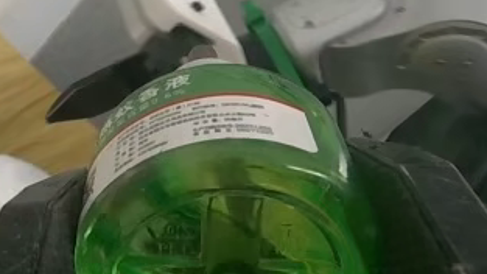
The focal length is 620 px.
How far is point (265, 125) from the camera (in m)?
0.09
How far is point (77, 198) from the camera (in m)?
0.10
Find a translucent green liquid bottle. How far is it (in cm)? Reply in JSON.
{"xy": [226, 238], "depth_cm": 8.5}
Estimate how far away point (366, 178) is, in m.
0.09
